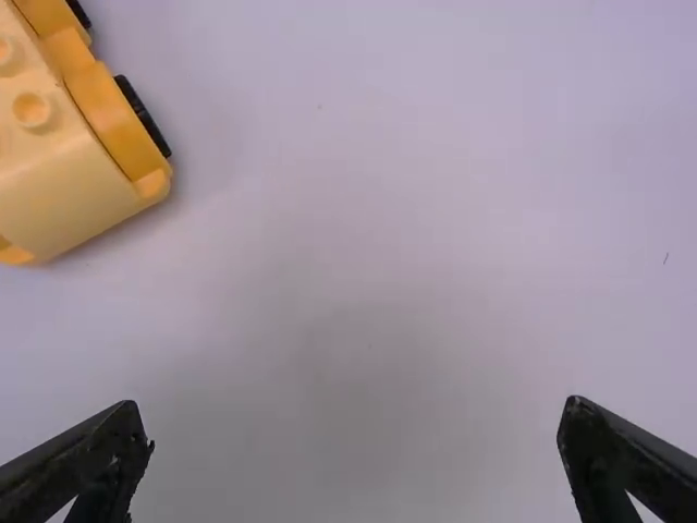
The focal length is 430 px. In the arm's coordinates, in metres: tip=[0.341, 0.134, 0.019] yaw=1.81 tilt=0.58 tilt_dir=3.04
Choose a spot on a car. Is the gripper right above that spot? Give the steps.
Car: pixel (76, 143)
Going straight down, the gripper lands at: (318, 379)
Offset right in the picture ~ -0.067 m
Offset up in the picture ~ 0.068 m
Picture right, in the arm's axes = (cos(yaw), sin(yaw)) = (cos(1.81), sin(1.81)) = (-0.237, 0.972)
Picture up, in the arm's axes = (-sin(yaw), cos(yaw)) = (-0.972, -0.237)
Move = offset right * picture right + offset up * picture up = -0.067 * (-0.237, 0.972) + 0.068 * (-0.972, -0.237) = (-0.050, -0.081) m
New position = tip + move = (0.341, 0.134) + (-0.050, -0.081) = (0.291, 0.053) m
Distance to move = sqrt((-0.050)**2 + (-0.081)**2) = 0.095 m
Lined up (within 0.02 m)? 0.095 >= 0.02, so no
